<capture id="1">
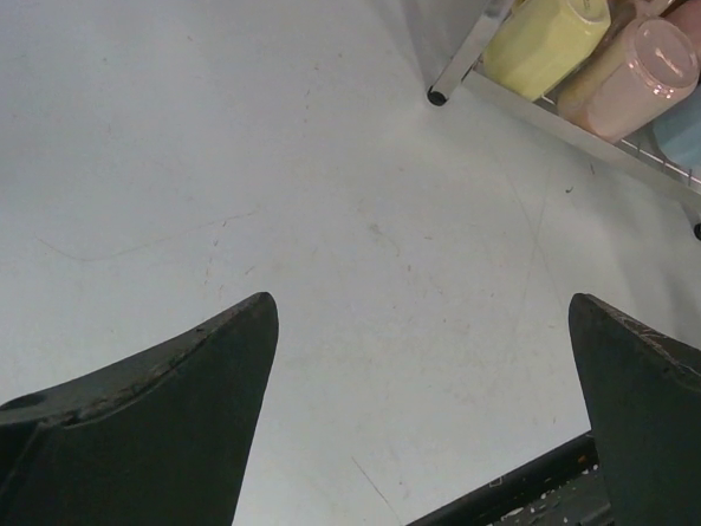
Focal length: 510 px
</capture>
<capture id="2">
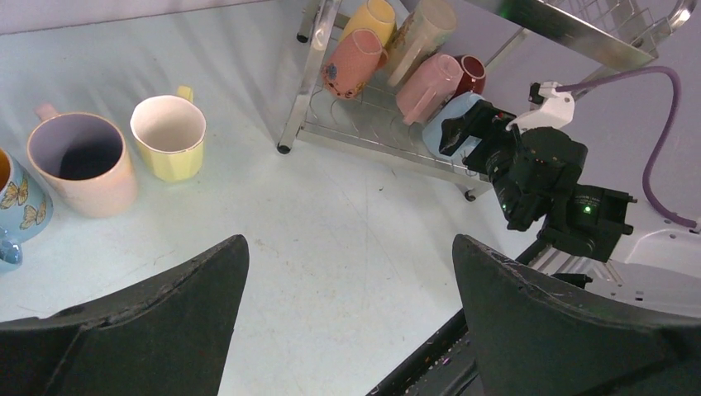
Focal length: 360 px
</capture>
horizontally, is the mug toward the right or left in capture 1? Right.
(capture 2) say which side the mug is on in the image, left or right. Left.
